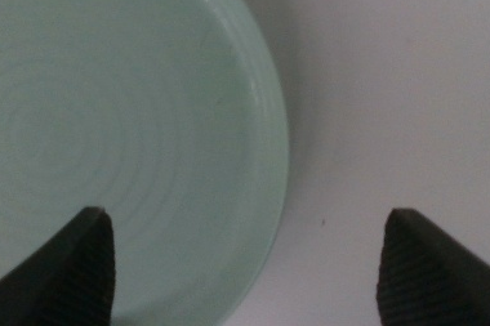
> Left of the end effector or right of it, where's the pale mint green bowl seen at x=41, y=80?
Left.
> How far ahead of the fingertips is the pale mint green bowl seen at x=41, y=80, measured along the gripper's pointing direction?
Around 10.3 centimeters.
